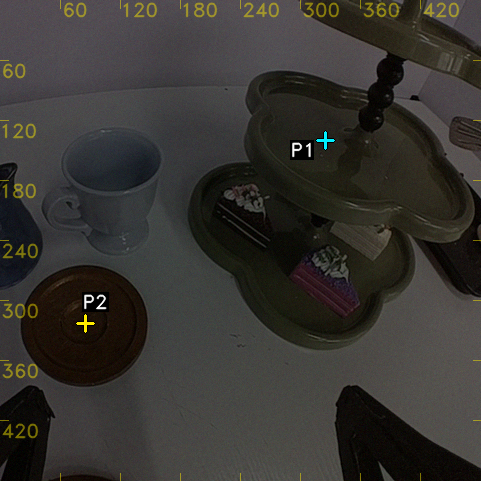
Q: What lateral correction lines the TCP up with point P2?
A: Left: 0.093 m
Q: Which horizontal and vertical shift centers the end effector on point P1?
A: Right: 0.113 m, up: 0.044 m
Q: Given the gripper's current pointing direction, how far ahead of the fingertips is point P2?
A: 0.153 m
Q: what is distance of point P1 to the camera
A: 0.275 m
